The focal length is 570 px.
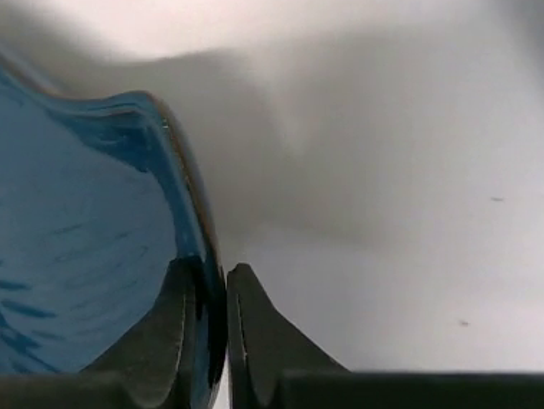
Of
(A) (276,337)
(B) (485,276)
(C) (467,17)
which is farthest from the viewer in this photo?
(B) (485,276)

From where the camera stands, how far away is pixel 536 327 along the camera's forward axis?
146 mm

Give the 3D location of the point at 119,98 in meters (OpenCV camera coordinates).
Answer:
(-0.041, -0.029, 0.150)

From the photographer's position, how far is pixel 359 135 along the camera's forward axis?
0.141 meters

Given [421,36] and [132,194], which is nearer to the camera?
[421,36]

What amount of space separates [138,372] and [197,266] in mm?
61

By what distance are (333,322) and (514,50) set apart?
0.291 ft

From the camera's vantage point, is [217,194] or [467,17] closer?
[467,17]

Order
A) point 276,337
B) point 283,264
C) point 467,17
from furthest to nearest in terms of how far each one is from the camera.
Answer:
1. point 283,264
2. point 467,17
3. point 276,337

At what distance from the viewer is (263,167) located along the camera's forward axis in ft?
0.507

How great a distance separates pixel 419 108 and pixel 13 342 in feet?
0.493

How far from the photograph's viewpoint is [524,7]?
0.116 meters

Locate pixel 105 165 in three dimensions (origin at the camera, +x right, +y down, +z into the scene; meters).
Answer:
(-0.046, -0.011, 0.153)

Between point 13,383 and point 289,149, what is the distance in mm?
121

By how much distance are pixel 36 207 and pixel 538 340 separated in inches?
5.70

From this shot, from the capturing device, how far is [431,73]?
0.420 ft

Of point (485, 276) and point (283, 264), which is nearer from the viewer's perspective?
point (485, 276)

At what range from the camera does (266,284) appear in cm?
17.3

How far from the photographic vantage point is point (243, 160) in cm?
15.6

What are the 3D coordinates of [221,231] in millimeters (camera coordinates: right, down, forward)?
(-15, 8, 170)

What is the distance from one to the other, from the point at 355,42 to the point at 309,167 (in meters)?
0.034

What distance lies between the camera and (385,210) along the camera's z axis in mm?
147

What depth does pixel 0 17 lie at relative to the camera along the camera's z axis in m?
0.165
